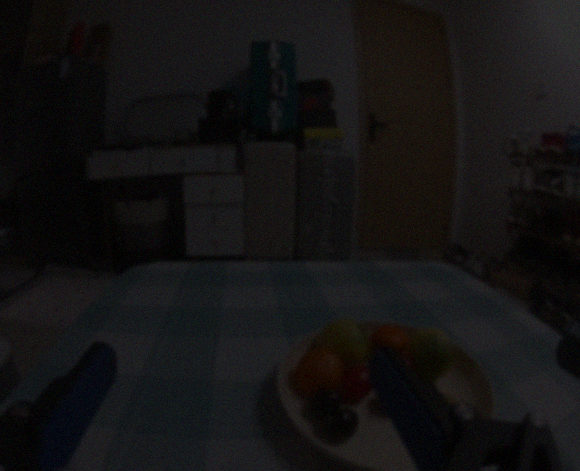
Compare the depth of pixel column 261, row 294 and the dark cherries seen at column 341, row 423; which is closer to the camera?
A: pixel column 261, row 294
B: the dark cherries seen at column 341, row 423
B
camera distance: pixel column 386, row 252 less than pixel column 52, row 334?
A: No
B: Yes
A
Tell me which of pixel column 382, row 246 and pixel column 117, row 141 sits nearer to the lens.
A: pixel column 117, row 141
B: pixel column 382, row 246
A
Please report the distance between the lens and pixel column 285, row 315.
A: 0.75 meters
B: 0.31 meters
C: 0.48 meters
C
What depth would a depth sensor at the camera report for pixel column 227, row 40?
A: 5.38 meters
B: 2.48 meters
B
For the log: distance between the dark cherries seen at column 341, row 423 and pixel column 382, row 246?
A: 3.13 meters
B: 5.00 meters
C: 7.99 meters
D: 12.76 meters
A
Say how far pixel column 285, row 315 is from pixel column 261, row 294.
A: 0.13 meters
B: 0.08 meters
B
